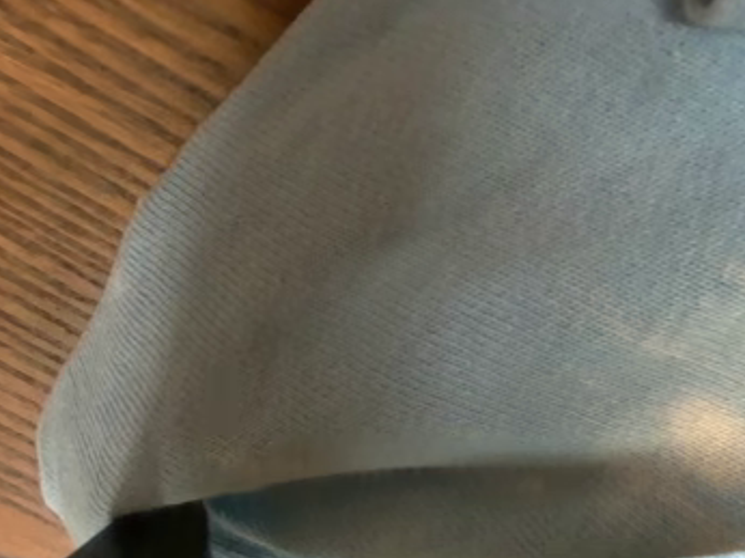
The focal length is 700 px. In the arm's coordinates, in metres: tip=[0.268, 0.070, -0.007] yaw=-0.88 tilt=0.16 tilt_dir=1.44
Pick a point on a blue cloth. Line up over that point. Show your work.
Blue cloth: pixel (586, 283)
Where the gripper would land: (369, 520)
Gap right in the picture ~ 0.025 m
Gap up in the picture ~ 0.036 m
Picture right, in the arm's axes = (cos(yaw), sin(yaw)) = (cos(-0.88), sin(-0.88)) = (0.637, -0.771)
Picture up, in the arm's axes = (-sin(yaw), cos(yaw)) = (0.771, 0.637)
Move = gap right * picture right + gap up * picture up = 0.025 * (0.637, -0.771) + 0.036 * (0.771, 0.637) = (0.044, 0.004) m
Goal = tip + move = (0.268, 0.070) + (0.044, 0.004) = (0.312, 0.074) m
Length of the move = sqrt(0.044**2 + 0.004**2) = 0.044 m
Already lined up (within 0.02 m)? 0.044 >= 0.02, so no
